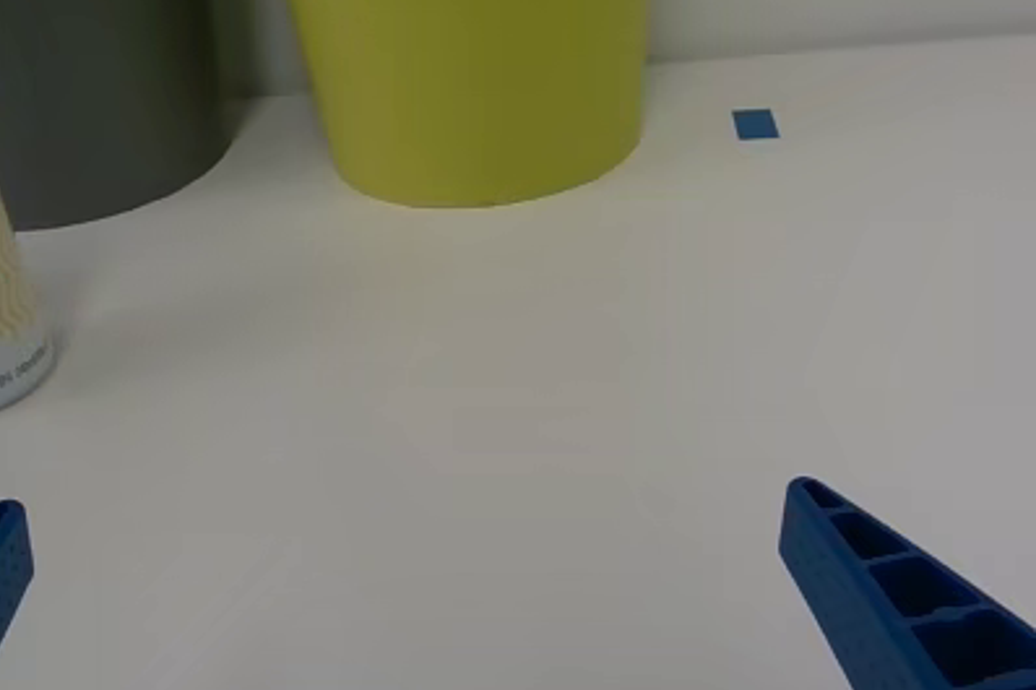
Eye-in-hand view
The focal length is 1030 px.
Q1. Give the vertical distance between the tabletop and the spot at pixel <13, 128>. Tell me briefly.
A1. Its height is 55 millimetres.

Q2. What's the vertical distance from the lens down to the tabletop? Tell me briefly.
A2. It's 208 millimetres up.

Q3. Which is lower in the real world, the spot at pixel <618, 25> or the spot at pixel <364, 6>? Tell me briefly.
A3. The spot at pixel <618, 25> is lower.

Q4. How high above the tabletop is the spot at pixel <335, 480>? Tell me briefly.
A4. Its height is 0 millimetres.

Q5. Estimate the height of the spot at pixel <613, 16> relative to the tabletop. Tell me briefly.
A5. Its height is 76 millimetres.

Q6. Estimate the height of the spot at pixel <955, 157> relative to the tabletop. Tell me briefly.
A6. Its height is 0 millimetres.

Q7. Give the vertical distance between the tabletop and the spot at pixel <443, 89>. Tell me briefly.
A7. Its height is 59 millimetres.

